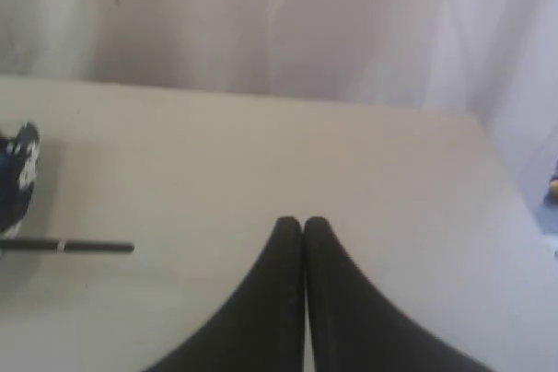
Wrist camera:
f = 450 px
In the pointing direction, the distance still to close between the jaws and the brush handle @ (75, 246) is 23.7 cm.
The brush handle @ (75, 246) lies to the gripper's left.
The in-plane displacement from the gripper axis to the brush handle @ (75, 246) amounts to 18.7 cm left and 15.7 cm down.
